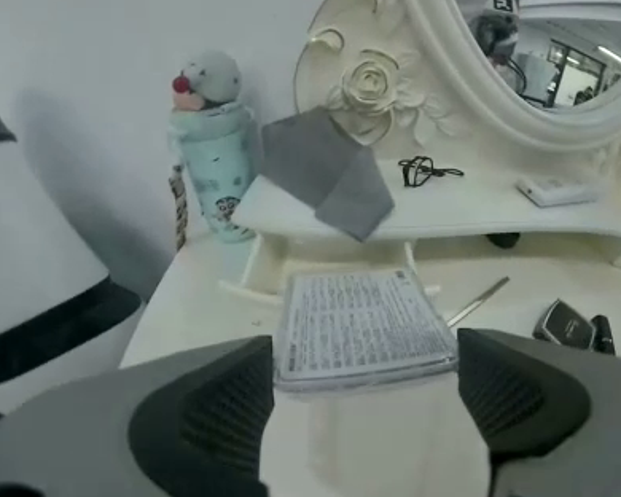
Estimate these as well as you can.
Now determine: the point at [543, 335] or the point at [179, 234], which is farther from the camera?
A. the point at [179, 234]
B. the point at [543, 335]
A. the point at [179, 234]
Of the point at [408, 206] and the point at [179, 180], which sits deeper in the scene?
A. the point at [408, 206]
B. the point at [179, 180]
B. the point at [179, 180]
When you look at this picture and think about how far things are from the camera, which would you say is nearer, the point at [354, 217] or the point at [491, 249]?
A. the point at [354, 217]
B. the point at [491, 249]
A. the point at [354, 217]
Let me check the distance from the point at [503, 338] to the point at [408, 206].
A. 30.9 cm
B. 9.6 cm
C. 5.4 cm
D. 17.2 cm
D. 17.2 cm
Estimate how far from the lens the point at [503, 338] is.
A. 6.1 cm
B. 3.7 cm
A. 6.1 cm
